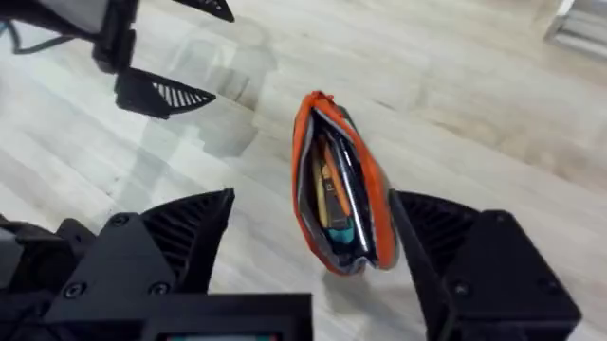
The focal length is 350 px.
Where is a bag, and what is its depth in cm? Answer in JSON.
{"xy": [340, 181], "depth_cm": 41.9}
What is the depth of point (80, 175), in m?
0.576
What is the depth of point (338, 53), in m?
0.522
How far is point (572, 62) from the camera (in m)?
0.436
